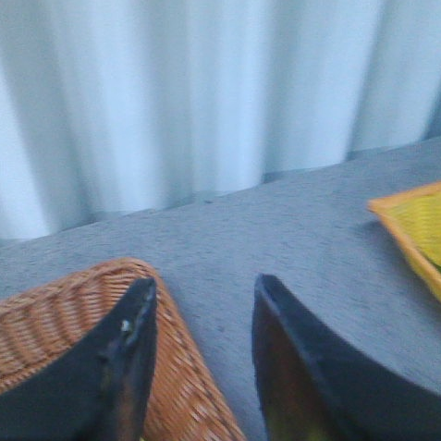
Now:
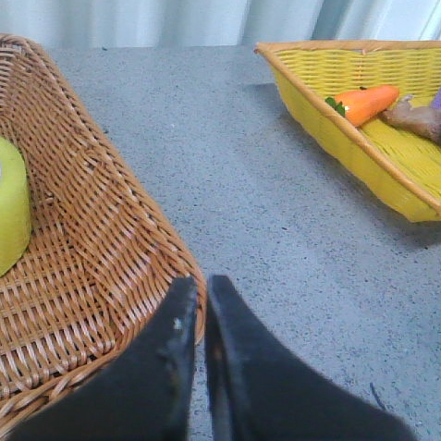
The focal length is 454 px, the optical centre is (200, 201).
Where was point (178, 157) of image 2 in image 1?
hidden
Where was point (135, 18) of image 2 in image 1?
[234, 165]
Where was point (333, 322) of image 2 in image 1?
out of view
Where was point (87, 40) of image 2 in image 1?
[189, 189]
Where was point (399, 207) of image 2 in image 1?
out of view
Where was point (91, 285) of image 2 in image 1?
out of view
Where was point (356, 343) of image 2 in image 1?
out of view
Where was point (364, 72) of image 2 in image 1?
out of view
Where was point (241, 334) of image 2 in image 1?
on the gripper
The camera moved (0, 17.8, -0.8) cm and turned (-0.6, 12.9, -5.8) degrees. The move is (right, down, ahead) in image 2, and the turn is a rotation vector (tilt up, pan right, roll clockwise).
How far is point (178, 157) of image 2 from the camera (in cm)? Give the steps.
Same point in image 1: hidden, so can't triangulate
Depth: about 42.3 cm
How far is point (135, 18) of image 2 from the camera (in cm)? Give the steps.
Same point in image 1: (234, 165)
Lens distortion: small
Without the rotation = (234, 165) rotated by (0.6, -12.9, 5.8) degrees = (135, 158)
Parallax in y = 158 - 18 = 140 px
Pixels from centre = 158 - 201 = -43 px
Depth = (focal length * move down - pixels from centre * move ahead) / parallax = (454 * 17.8 - (-43) * (-0.8)) / 140 = (8081.2 - 34.4) / 140 = 8046.8 / 140 = 57.5 cm
